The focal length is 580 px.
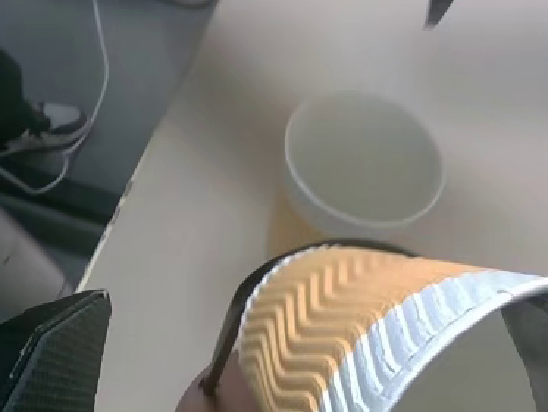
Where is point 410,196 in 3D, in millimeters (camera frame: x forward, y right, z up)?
(256, 59, 4)

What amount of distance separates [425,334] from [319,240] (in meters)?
0.155

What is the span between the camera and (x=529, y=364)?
0.296 ft

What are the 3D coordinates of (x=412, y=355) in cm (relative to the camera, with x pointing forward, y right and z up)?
(9.1, 2.2, -2.4)

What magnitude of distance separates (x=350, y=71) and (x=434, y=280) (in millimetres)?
322

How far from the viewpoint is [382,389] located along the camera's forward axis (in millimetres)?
91

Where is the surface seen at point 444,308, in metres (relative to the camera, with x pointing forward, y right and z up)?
(0.096, 0.028, -0.017)

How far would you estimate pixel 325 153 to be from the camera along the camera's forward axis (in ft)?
0.870

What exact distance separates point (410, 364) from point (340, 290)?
0.119 ft

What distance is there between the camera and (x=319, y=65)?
16.08 inches

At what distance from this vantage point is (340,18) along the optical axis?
43.6 cm

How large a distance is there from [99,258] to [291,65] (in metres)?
0.190

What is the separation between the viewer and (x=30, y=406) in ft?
0.212

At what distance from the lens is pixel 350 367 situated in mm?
101

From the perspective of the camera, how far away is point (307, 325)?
0.406 ft

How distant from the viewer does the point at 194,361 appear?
27.8 cm

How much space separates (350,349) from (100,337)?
4.4cm

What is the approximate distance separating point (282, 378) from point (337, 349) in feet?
0.067

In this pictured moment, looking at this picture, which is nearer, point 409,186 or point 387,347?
point 387,347
